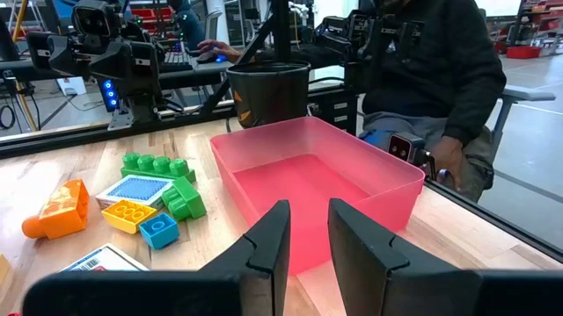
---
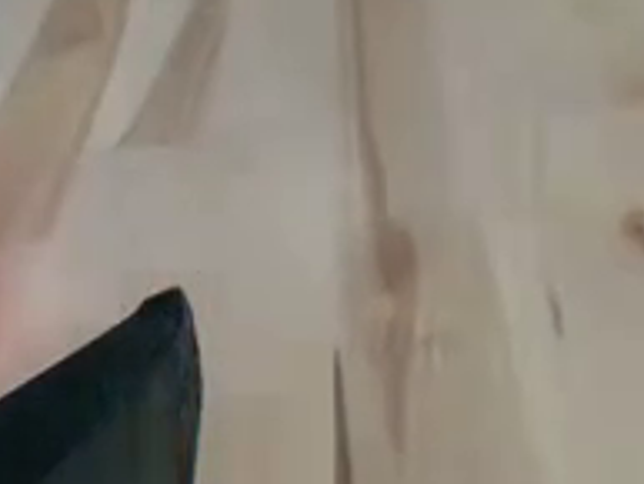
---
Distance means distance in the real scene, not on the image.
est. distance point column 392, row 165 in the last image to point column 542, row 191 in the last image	4.9 cm.
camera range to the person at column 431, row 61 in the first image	72.0 cm.
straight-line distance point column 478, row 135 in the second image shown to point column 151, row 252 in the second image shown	10.8 cm.
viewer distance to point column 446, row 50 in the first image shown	71.0 cm.
